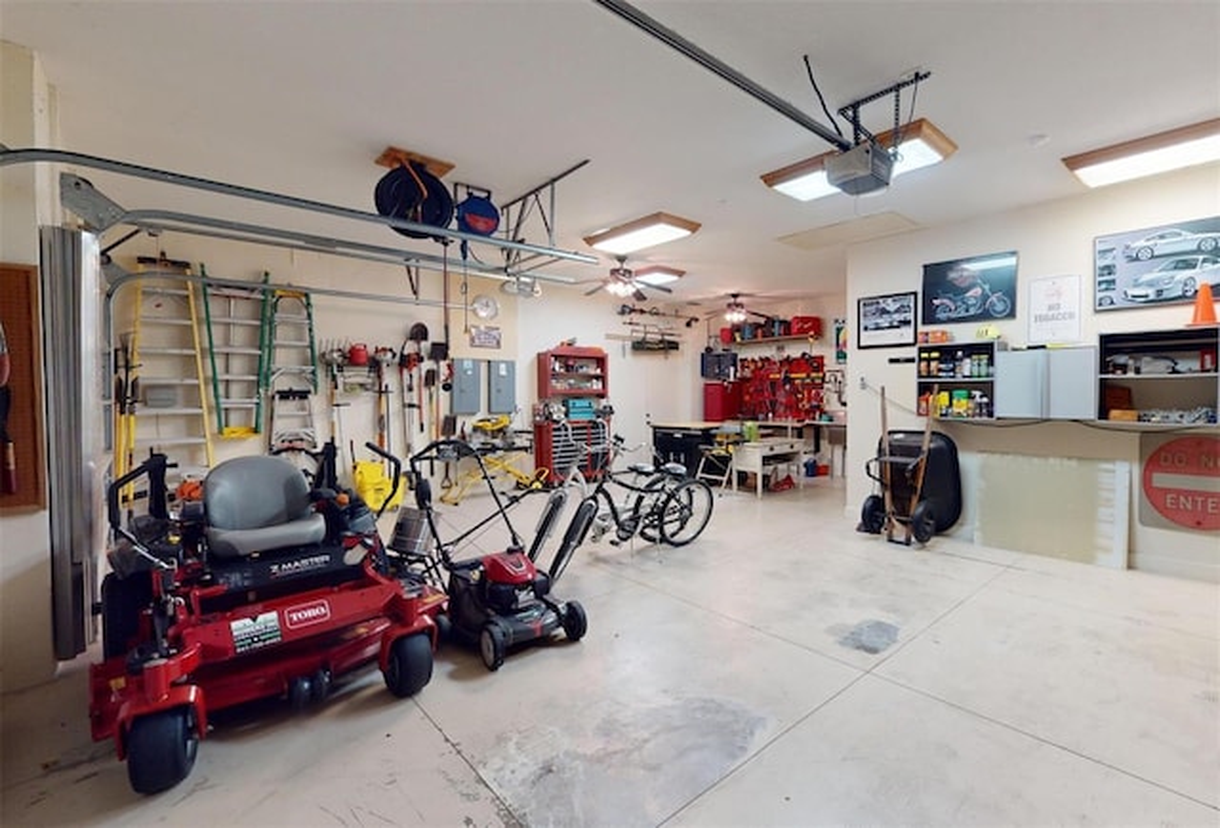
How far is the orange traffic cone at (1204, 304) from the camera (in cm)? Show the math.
Endpoints: (1203, 282), (1203, 326)
Real span ≈ 30.7 cm
Span in the image = 326 − 282 = 44 px
Focal length ≈ 540 px
Distance from the camera = focal length × real span ÷ span in the image = 540 × 30.7 ÷ 44 = 376.8 cm
